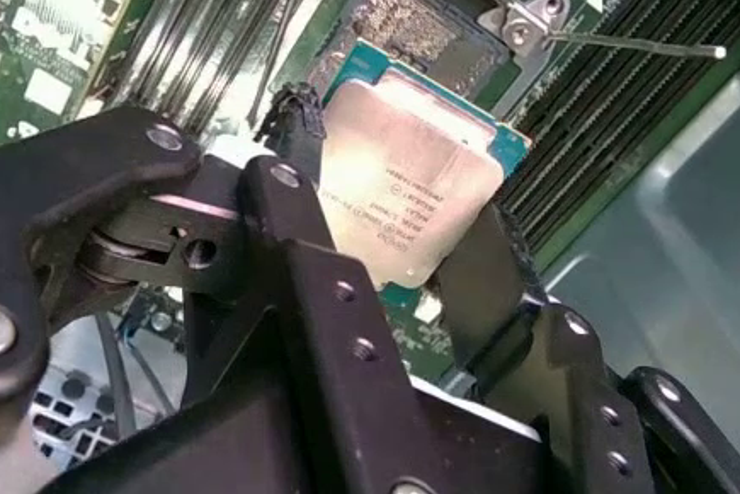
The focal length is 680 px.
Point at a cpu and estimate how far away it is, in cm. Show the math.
Pixel: (405, 195)
Endpoints: (326, 123), (471, 224)
Span in the image = √((471 − 326)² + (224 − 123)²) = 177 px
Real span ≈ 4.2 cm
Distance from the camera = focal length × real span ÷ span in the image = 680 × 4.2 ÷ 177 = 16.1 cm
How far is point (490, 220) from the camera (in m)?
0.154
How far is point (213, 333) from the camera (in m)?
0.109
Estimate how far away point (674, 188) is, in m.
0.224
